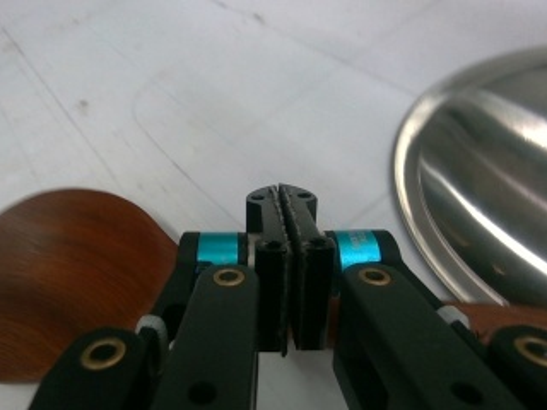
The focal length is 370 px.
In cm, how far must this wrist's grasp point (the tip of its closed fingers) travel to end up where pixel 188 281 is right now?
4.4

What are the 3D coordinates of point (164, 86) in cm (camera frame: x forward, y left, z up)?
(20.3, 6.1, 6.7)

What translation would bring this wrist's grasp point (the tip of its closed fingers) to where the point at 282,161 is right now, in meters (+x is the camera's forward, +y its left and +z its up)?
(0.045, -0.005, 0.025)

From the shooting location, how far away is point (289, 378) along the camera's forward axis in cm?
10.9

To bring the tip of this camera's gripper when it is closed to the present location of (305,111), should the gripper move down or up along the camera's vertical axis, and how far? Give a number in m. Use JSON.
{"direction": "up", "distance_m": 0.049}

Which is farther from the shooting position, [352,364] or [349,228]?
[349,228]

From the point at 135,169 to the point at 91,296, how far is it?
0.08 meters

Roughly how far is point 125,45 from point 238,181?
0.15m

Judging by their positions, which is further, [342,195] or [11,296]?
[342,195]

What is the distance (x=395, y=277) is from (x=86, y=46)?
264 mm

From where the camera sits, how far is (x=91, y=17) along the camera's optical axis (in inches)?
10.75

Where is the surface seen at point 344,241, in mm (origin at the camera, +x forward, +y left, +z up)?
(82, -15, -8)

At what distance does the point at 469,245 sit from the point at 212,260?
0.09 metres

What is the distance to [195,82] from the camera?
20.1 cm

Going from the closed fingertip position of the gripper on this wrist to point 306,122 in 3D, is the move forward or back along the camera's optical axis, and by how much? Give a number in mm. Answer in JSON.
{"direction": "forward", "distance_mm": 57}

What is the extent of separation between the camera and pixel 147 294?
0.10 meters

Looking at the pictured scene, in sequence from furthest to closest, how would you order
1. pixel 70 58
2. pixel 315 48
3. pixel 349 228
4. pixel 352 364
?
pixel 70 58
pixel 315 48
pixel 349 228
pixel 352 364

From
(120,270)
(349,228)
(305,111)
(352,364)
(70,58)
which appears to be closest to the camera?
(352,364)

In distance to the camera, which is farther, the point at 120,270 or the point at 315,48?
the point at 315,48

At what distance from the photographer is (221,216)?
0.15 m

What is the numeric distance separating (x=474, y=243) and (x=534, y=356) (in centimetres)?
7.4

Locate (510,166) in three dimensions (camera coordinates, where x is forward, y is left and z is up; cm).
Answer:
(13.6, -8.1, 1.3)

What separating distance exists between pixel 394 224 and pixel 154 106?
0.443 feet

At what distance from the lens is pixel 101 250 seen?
10.6 centimetres

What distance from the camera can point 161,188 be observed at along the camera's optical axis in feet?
0.52

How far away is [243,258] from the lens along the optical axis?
3.13 inches

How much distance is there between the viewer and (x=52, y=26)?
275 mm
